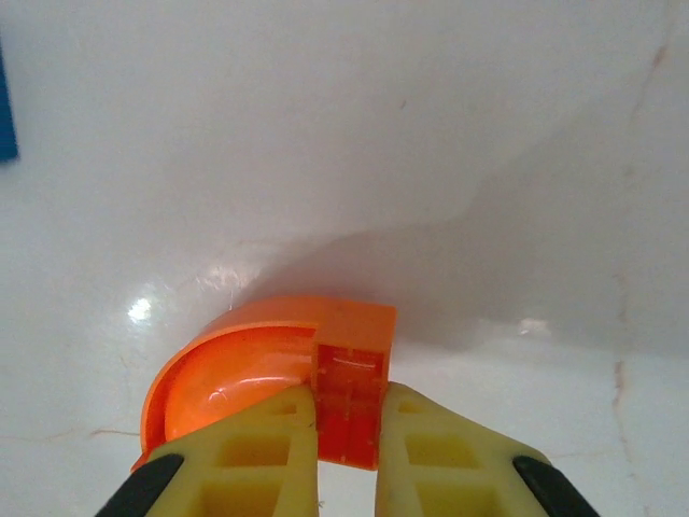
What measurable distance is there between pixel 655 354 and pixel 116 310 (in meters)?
0.150

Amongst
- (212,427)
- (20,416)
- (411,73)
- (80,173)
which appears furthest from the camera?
(20,416)

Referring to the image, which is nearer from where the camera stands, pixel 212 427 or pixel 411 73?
pixel 212 427

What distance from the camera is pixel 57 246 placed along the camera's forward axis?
0.128 m

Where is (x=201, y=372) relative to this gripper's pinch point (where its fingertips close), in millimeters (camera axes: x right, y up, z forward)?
(-36, 6, 11)

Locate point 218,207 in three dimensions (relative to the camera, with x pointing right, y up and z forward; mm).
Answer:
(-33, 14, 113)

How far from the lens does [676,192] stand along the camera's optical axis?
3.56 inches

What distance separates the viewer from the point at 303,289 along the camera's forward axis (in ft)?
0.381

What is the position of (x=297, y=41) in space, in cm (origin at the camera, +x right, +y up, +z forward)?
(-1.0, 5.0, 9.6)

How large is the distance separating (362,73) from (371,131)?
0.042 ft

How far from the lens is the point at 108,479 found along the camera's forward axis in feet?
0.520

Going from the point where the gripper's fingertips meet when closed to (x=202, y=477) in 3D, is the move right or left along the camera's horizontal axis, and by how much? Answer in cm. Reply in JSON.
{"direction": "left", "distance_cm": 2.1}

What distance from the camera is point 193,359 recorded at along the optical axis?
0.344 ft

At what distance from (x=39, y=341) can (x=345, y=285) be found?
0.361ft

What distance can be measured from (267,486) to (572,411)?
0.295 ft

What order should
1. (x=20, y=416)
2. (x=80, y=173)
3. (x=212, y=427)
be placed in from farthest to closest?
(x=20, y=416) → (x=80, y=173) → (x=212, y=427)

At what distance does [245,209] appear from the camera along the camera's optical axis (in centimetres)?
11.2

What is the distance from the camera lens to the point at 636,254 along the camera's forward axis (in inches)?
3.78

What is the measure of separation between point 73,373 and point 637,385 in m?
0.172

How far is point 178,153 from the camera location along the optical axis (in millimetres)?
111

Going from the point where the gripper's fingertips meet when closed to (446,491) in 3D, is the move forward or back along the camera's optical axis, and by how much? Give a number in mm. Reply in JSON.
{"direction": "back", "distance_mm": 35}

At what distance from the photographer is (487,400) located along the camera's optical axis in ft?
0.380

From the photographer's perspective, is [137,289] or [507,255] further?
[137,289]

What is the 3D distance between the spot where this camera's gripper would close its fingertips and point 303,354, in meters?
0.016

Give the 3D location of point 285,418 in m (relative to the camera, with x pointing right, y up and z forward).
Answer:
(-0.010, -0.029, 0.076)

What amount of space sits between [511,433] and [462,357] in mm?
28

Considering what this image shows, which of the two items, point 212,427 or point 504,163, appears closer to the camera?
point 212,427
